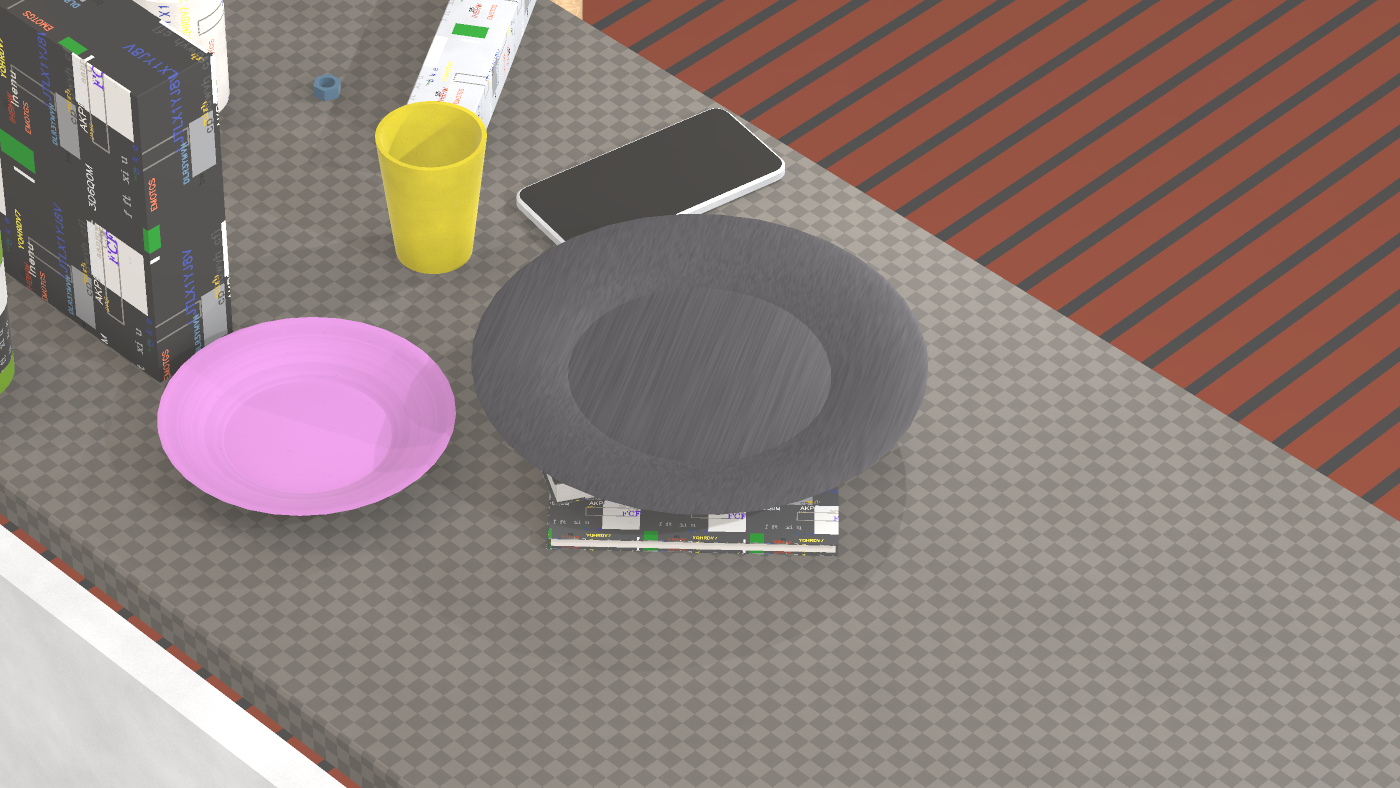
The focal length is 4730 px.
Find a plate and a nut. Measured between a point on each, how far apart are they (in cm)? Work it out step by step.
Plate: at (699, 364), depth ≈ 278.8 cm
Nut: at (327, 87), depth ≈ 302.9 cm
Gap across the image ≈ 29.8 cm
Depth gap = 302.9 - 278.8 = 24.1 cm
Total distance = √(gap across the image² + depth gap²) = √(29.8² + 24.1²) = 38.3 cm
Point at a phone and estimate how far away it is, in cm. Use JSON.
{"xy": [654, 177], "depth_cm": 295.3}
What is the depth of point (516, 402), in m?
2.747
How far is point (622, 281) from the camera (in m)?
2.837
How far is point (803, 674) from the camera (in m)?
2.639
